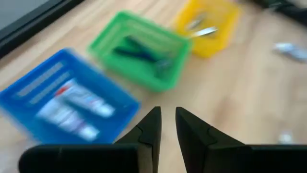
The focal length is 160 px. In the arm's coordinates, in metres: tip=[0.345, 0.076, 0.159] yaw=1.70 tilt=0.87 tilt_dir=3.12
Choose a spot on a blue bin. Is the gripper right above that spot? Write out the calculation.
Blue bin: at (67, 105)
Going straight down, the gripper lands at: (143, 148)
Offset right in the picture ≈ -0.125 m
Offset up in the picture ≈ 0.059 m
Picture right, in the arm's axes = (cos(yaw), sin(yaw)) = (cos(1.70), sin(1.70)) = (-0.129, 0.992)
Picture up, in the arm's axes = (-sin(yaw), cos(yaw)) = (-0.992, -0.129)
Move = offset right × picture right + offset up × picture up = -0.125 × (-0.129, 0.992) + 0.059 × (-0.992, -0.129) = (-0.042, -0.132) m
Target = tip + move = (0.345, 0.076) + (-0.042, -0.132) = (0.303, -0.056) m
Length of the move = √((-0.042)² + (-0.132)²) = 0.139 m
Lined up (within 0.02 m)? 0.139 ≥ 0.02, so no
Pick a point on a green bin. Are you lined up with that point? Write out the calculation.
Green bin: at (141, 55)
Going straight down, the gripper lands at: (143, 148)
Offset right in the picture ≈ -0.012 m
Offset up in the picture ≈ 0.173 m
Picture right, in the arm's axes = (cos(yaw), sin(yaw)) = (cos(1.70), sin(1.70)) = (-0.129, 0.992)
Picture up, in the arm's axes = (-sin(yaw), cos(yaw)) = (-0.992, -0.129)
Move = offset right × picture right + offset up × picture up = -0.012 × (-0.129, 0.992) + 0.173 × (-0.992, -0.129) = (-0.170, -0.034) m
Target = tip + move = (0.345, 0.076) + (-0.170, -0.034) = (0.175, 0.042) m
Length of the move = √((-0.170)² + (-0.034)²) = 0.173 m
Lined up (within 0.02 m)? 0.173 ≥ 0.02, so no
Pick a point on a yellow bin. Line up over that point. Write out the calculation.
Yellow bin: at (208, 24)
Going straight down, the gripper lands at: (143, 148)
Offset right in the picture ≈ 0.155 m
Offset up in the picture ≈ 0.302 m
Picture right, in the arm's axes = (cos(yaw), sin(yaw)) = (cos(1.70), sin(1.70)) = (-0.129, 0.992)
Picture up, in the arm's axes = (-sin(yaw), cos(yaw)) = (-0.992, -0.129)
Move = offset right × picture right + offset up × picture up = 0.155 × (-0.129, 0.992) + 0.302 × (-0.992, -0.129) = (-0.320, 0.115) m
Target = tip + move = (0.345, 0.076) + (-0.320, 0.115) = (0.025, 0.191) m
Length of the move = √((-0.320)² + 0.115²) = 0.340 m
Already lined up (within 0.02 m)? 0.340 ≥ 0.02, so no
